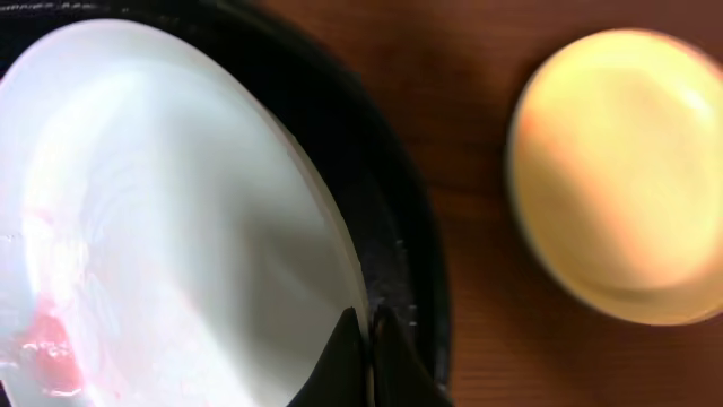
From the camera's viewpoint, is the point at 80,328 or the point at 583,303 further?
the point at 583,303

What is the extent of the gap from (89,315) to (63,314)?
0.041ft

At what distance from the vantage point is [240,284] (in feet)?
0.42

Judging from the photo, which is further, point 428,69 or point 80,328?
point 428,69

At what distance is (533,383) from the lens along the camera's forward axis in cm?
22.0

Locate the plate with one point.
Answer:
[170, 204]

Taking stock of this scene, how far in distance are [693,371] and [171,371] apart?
12.45 inches

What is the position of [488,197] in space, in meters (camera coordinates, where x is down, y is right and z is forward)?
(-0.003, 0.082, 0.229)

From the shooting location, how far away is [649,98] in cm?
25.2

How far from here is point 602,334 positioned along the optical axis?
0.23 meters

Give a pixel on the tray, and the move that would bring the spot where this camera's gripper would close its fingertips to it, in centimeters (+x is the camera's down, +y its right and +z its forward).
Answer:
(395, 226), offset (-2.1, 2.2, 11.6)

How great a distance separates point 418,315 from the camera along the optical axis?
7.98 inches

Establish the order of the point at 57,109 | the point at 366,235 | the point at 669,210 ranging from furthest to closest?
the point at 669,210, the point at 366,235, the point at 57,109

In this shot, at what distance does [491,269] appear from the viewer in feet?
0.73

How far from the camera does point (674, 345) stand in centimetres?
24.3

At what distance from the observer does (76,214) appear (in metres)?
0.14

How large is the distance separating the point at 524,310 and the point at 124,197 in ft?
0.72

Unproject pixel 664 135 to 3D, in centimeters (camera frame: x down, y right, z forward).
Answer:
(-4.7, 21.4, 25.3)
